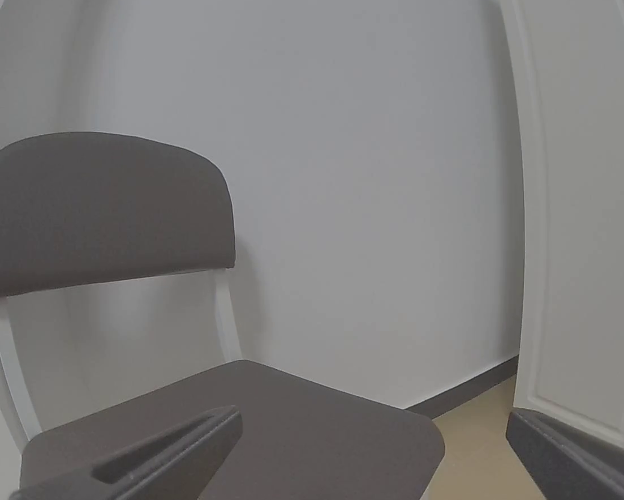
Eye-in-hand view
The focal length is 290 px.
Hey, which is nearer the camera, the surface at (269, 437) or the surface at (405, 394)? Answer: The surface at (269, 437).
Along the viewing direction, how far away is the surface at (351, 489)? Answer: 18.9 cm.
Which is nearer to us in this shot, the surface at (349, 62) or the surface at (126, 216)? Answer: The surface at (126, 216).
How much is the distance from the surface at (405, 394) to the surface at (351, 489)? Answer: 67.6 cm.
